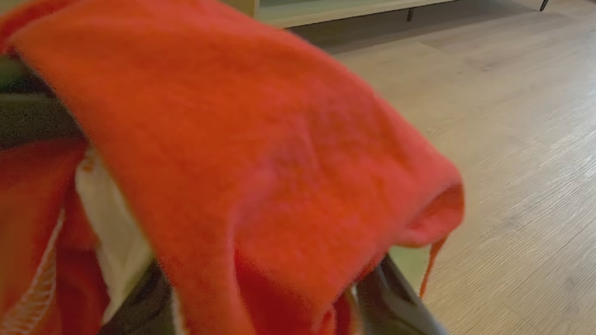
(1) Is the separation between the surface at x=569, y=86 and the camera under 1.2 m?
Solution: No.
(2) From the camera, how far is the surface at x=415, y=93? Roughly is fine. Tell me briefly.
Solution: The depth is 1.4 m.
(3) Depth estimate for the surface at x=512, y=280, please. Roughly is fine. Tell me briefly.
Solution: About 0.8 m.
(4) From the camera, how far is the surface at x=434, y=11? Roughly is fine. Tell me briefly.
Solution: About 2.1 m.
